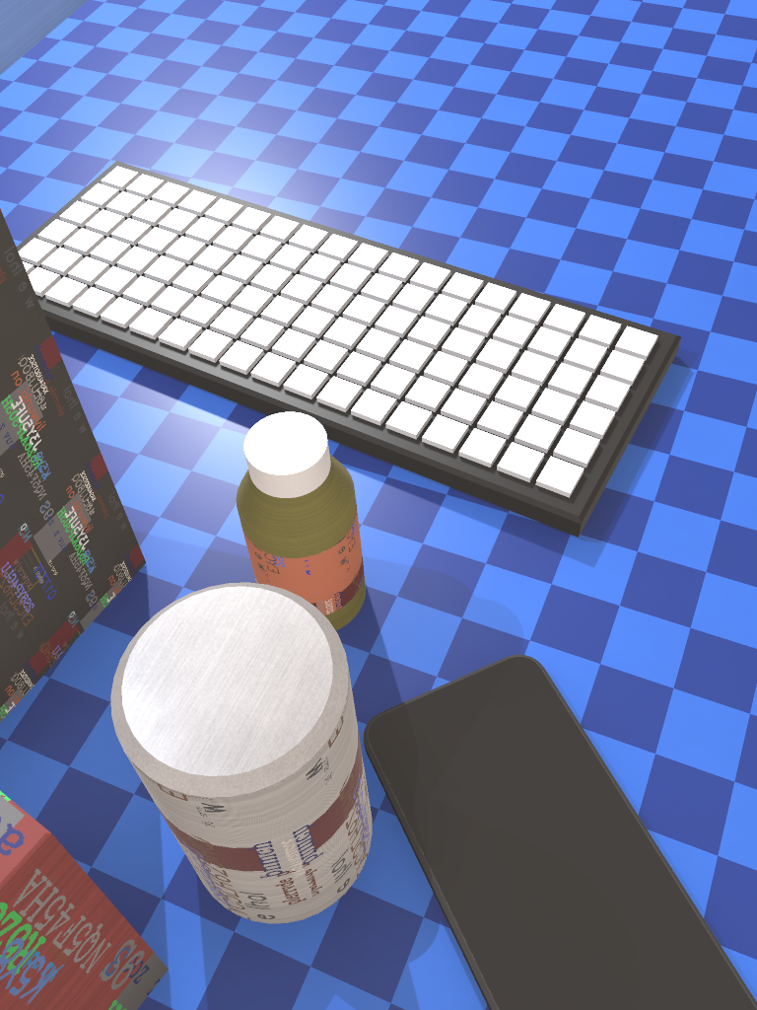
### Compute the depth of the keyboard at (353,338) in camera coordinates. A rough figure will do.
I'd estimate 51 centimeters.

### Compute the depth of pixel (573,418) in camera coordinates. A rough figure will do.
I'd estimate 47 centimeters.

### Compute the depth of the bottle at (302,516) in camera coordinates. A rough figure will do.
I'd estimate 37 centimeters.

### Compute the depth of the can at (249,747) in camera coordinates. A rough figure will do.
I'd estimate 26 centimeters.

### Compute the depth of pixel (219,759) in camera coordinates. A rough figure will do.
I'd estimate 26 centimeters.

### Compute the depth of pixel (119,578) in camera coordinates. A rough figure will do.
I'd estimate 44 centimeters.

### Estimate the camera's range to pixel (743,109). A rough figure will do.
About 64 centimeters from the camera.

